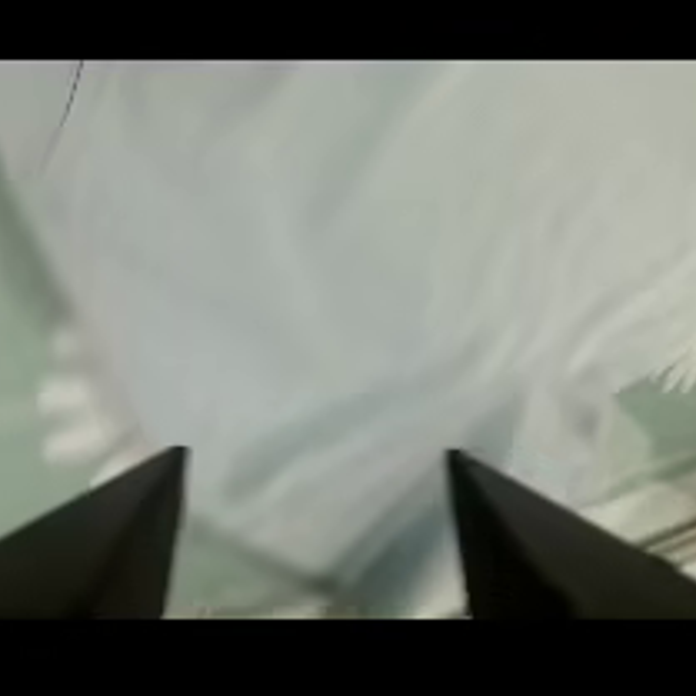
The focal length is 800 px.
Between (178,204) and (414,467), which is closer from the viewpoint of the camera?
(178,204)

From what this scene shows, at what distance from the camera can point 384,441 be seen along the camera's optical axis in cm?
33.5

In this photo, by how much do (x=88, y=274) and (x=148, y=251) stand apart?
0.019 m

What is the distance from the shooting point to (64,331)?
0.235 metres

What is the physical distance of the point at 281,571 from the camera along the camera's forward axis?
1.103 feet

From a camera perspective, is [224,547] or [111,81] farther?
[224,547]

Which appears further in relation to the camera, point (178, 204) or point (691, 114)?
point (691, 114)

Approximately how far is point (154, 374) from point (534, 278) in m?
0.172

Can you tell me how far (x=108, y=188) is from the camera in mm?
225

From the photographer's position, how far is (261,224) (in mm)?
258

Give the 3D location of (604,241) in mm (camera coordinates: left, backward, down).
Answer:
(-115, -363, -48)

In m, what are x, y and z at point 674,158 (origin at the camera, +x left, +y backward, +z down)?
(-0.148, -0.366, -0.086)

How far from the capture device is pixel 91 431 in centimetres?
25.4

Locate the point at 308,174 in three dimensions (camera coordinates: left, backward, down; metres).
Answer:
(0.013, -0.261, -0.057)

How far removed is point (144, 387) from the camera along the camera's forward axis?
25.9 cm

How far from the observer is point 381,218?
0.285 meters

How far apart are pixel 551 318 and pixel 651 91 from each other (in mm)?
104

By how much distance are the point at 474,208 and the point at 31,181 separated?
0.542ft

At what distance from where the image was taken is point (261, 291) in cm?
26.9

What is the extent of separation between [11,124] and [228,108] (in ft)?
0.203

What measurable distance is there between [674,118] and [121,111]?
25.0 cm
